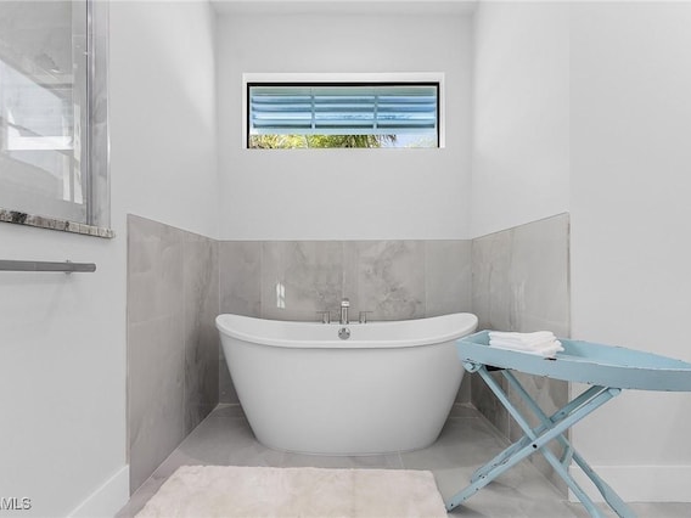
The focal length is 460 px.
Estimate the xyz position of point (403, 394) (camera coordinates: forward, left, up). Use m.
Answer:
(2.18, -0.27, -0.64)

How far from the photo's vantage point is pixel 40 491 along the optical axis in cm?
130

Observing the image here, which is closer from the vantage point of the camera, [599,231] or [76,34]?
[76,34]

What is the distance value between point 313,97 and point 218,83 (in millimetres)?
671

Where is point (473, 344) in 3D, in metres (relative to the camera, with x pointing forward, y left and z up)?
(1.72, -0.48, -0.32)

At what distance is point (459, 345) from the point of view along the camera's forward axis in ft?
5.78

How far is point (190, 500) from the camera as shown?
5.81 ft

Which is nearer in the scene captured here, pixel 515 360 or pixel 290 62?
pixel 515 360

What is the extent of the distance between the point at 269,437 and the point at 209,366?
0.80 metres

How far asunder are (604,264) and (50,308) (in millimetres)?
1983

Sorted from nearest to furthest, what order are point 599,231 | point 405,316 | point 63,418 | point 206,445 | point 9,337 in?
1. point 9,337
2. point 63,418
3. point 599,231
4. point 206,445
5. point 405,316

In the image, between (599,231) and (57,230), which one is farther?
(599,231)

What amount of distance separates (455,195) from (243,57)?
1762 mm

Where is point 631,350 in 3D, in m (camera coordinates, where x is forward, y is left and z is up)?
(1.63, -1.01, -0.32)

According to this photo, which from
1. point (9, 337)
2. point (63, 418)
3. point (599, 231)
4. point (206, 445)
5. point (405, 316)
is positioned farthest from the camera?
point (405, 316)

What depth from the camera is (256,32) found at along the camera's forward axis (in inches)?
125

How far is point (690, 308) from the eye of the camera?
187cm

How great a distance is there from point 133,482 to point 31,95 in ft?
4.81

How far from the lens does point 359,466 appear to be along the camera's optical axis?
2.13 meters

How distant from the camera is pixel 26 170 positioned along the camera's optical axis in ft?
4.27

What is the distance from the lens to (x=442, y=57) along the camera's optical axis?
322cm

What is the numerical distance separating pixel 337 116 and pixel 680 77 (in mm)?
2064

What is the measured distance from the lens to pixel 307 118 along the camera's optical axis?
333 centimetres
